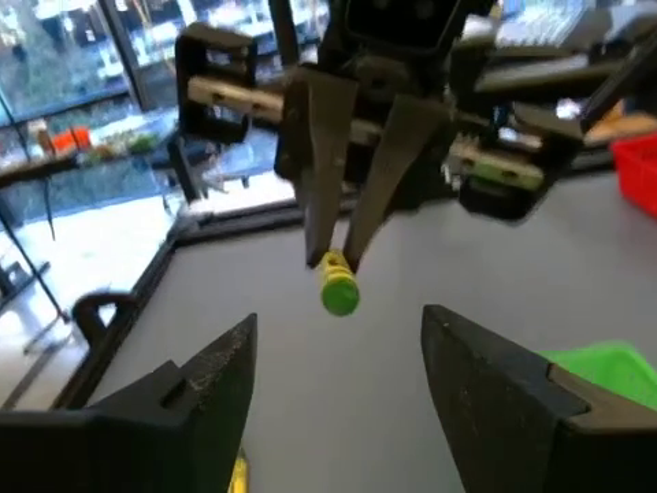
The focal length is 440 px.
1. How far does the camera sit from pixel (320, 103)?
18.2 cm.
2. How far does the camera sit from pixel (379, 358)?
37.3 cm.
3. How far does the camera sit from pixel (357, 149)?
21.6 cm.
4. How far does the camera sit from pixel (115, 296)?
49.5 cm.
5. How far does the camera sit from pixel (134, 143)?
186.1 cm.
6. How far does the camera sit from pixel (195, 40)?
18.6 cm.
